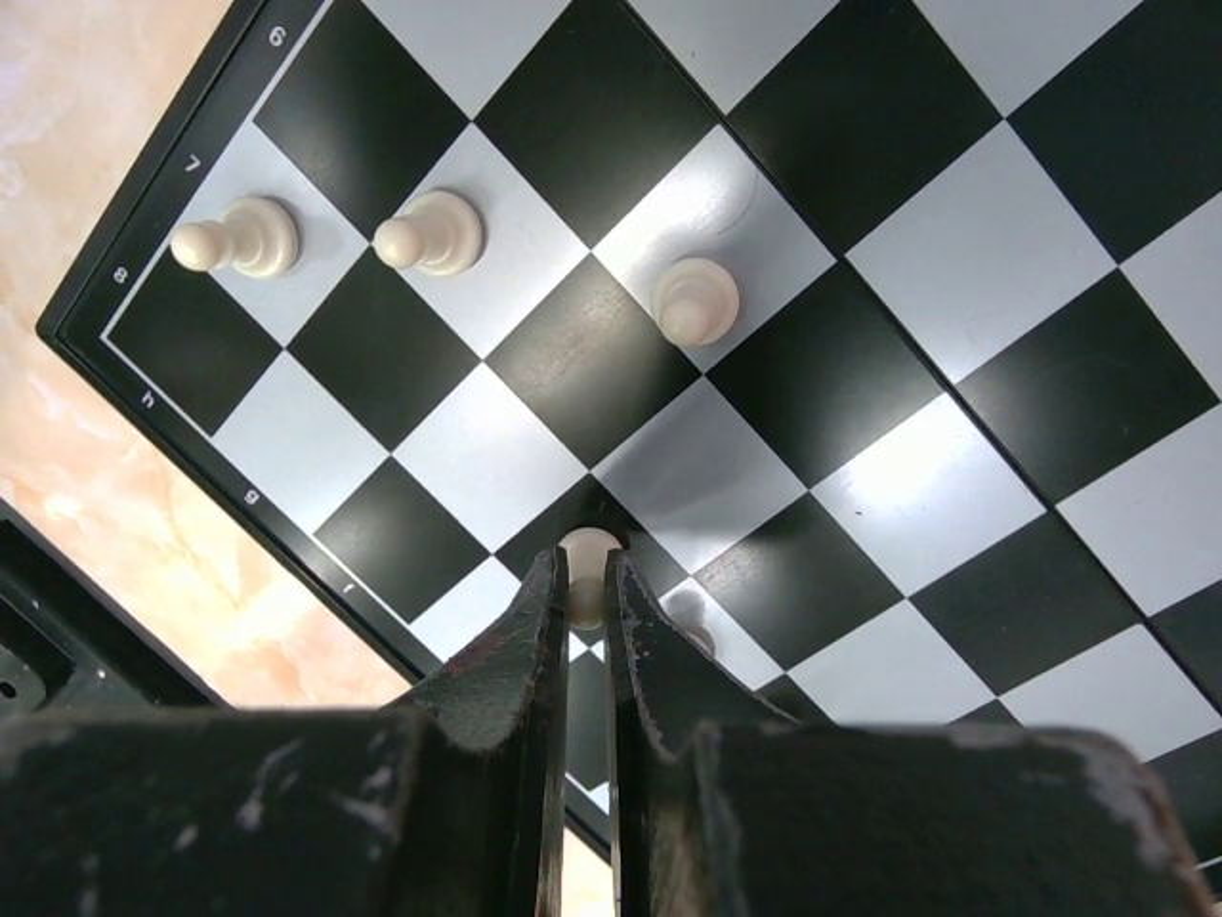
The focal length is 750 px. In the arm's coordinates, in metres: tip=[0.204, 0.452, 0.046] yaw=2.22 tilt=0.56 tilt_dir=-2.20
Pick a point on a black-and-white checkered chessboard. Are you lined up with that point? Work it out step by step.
Black-and-white checkered chessboard: at (927, 495)
Going straight down, the gripper lands at: (604, 537)
Gap right in the image ≈ 0.063 m
Gap up in the image ≈ 0.016 m
Image right, in the arm's axes = (cos(yaw), sin(yaw)) = (cos(2.22), sin(2.22)) = (-0.605, 0.797)
Image up, in the arm's axes = (-sin(yaw), cos(yaw)) = (-0.797, -0.605)
Move = gap right × image right + gap up × image up = 0.063 × (-0.605, 0.797) + 0.016 × (-0.797, -0.605) = (-0.051, 0.041) m
Target = tip + move = (0.204, 0.452) + (-0.051, 0.041) = (0.153, 0.493) m
Distance to move = √((-0.051)² + 0.041²) = 0.065 m
Lined up (within 0.02 m)? 0.065 ≥ 0.02, so no
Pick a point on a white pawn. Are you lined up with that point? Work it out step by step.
White pawn: at (434, 237)
Going straight down, the gripper lands at: (604, 537)
Gap right in the image ≈ -0.028 m
Gap up in the image ≈ 0.063 m
Image right, in the arm's axes = (cos(yaw), sin(yaw)) = (cos(2.22), sin(2.22)) = (-0.605, 0.797)
Image up, in the arm's axes = (-sin(yaw), cos(yaw)) = (-0.797, -0.605)
Move = gap right × image right + gap up × image up = -0.028 × (-0.605, 0.797) + 0.063 × (-0.797, -0.605) = (-0.033, -0.060) m
Target = tip + move = (0.204, 0.452) + (-0.033, -0.060) = (0.171, 0.392) m
Distance to move = √((-0.033)² + (-0.060)²) = 0.068 m
Lined up (within 0.02 m)? 0.068 ≥ 0.02, so no
